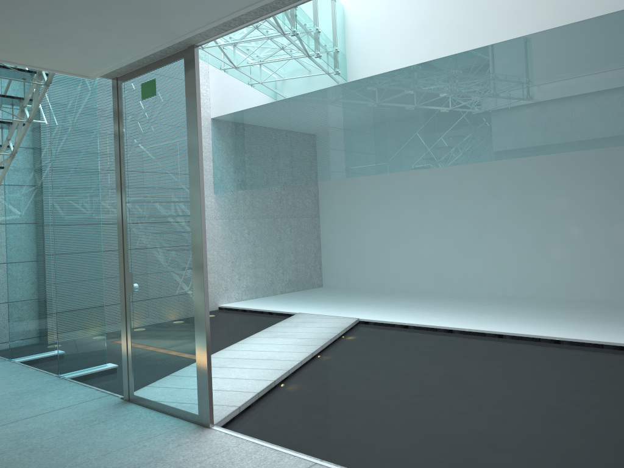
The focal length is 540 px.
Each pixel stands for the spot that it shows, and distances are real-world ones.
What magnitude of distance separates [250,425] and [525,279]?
513 centimetres

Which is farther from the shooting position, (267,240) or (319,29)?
(267,240)

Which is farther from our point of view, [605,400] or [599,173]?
[599,173]

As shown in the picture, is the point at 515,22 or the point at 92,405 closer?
the point at 92,405

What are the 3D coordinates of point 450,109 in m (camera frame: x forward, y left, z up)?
(5.26, -1.35, 1.03)

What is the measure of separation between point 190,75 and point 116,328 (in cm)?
170

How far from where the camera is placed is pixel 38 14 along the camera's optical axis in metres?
2.32

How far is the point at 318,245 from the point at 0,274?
5.36 metres

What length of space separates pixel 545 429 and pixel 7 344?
4307 mm

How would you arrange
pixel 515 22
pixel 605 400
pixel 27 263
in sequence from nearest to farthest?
pixel 605 400 → pixel 27 263 → pixel 515 22

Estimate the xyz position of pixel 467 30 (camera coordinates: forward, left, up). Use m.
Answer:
(5.14, -1.48, 1.75)

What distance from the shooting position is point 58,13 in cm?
231

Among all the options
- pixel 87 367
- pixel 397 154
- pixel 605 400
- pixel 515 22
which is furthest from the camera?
pixel 397 154

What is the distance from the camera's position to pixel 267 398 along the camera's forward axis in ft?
11.5

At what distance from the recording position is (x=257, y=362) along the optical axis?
4224 millimetres

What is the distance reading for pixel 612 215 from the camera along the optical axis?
252 inches

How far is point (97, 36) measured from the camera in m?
2.61

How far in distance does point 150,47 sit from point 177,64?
0.24 meters

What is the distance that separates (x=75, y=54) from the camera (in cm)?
285

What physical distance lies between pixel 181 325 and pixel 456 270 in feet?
17.9

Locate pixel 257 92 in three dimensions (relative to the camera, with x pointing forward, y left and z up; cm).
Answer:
(703, 71, 159)

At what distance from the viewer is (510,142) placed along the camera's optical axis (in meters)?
4.88

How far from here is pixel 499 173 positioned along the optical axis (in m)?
7.28
